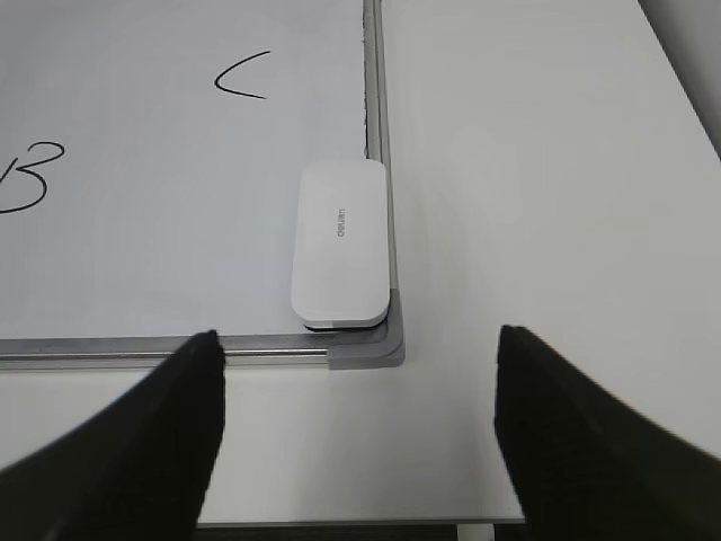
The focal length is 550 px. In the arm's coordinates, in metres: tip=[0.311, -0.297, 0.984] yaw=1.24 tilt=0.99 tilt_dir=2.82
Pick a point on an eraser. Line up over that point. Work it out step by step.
Eraser: pixel (340, 244)
Going straight down, the gripper lands at: (353, 506)
Gap right in the picture ≈ -0.008 m
Gap up in the picture ≈ 0.149 m
Picture right, in the arm's axes = (cos(yaw), sin(yaw)) = (cos(1.24), sin(1.24)) = (0.325, 0.946)
Picture up, in the arm's axes = (-sin(yaw), cos(yaw)) = (-0.946, 0.325)
Move = gap right * picture right + gap up * picture up = -0.008 * (0.325, 0.946) + 0.149 * (-0.946, 0.325) = (-0.144, 0.041) m
Goal = tip + move = (0.311, -0.297) + (-0.144, 0.041) = (0.167, -0.256) m
Distance to move = sqrt((-0.144)^2 + 0.041^2) = 0.150 m
Lined up before the move (within 0.02 m)? 0.150 >= 0.02, so no
